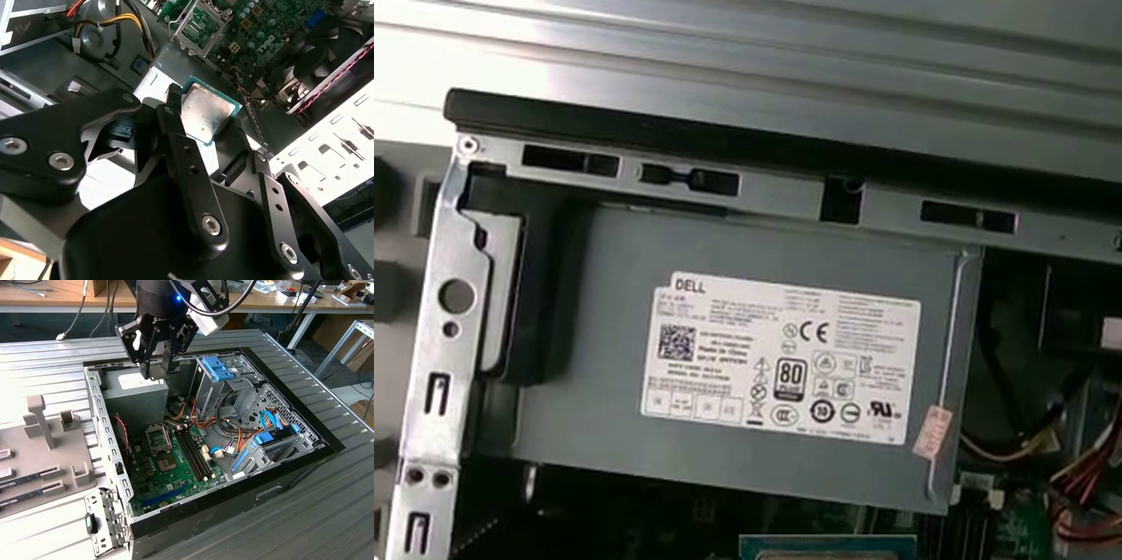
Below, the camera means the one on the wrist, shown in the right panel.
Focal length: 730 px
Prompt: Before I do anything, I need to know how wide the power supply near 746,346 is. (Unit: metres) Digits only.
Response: 0.078

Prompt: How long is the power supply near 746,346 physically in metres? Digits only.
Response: 0.124

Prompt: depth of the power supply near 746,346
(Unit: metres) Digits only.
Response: 0.211

